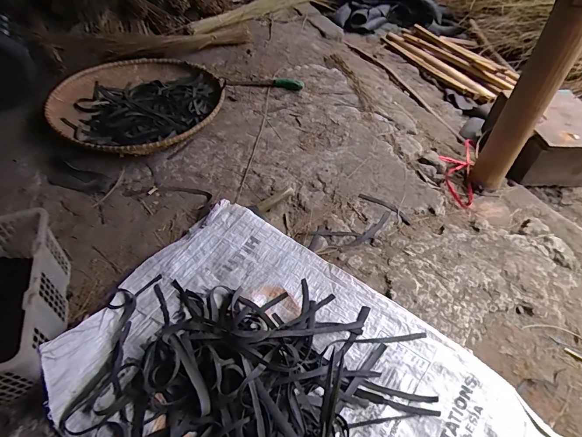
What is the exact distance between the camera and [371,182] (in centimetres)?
94.5

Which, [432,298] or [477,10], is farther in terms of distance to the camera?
[477,10]

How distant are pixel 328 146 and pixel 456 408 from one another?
73.4cm

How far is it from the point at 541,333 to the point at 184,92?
3.983 ft

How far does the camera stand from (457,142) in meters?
1.131

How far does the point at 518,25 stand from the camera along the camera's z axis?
1.503 m

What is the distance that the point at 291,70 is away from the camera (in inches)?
53.64

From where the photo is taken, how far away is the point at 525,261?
77.9 centimetres

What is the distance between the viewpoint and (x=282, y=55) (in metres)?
1.454

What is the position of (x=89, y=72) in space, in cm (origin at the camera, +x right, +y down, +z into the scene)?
(-69.5, -50.5, 119.8)

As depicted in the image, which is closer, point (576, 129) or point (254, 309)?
point (254, 309)

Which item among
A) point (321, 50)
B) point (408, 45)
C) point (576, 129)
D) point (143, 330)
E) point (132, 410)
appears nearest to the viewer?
point (132, 410)

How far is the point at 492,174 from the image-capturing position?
3.063 ft

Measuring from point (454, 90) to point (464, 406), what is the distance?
1.220 m

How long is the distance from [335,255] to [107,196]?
0.606 meters

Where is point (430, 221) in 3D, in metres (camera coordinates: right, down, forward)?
(0.349, 0.008, 0.868)

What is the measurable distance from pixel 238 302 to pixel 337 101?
2.617 feet

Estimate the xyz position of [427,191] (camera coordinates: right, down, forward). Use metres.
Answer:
(0.362, -0.072, 0.919)

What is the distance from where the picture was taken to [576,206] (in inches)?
39.85

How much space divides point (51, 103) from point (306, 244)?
87.5 cm

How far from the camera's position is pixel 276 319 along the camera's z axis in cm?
71.0

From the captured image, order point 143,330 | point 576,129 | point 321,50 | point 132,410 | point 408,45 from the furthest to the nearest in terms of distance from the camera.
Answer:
point 408,45, point 321,50, point 576,129, point 143,330, point 132,410
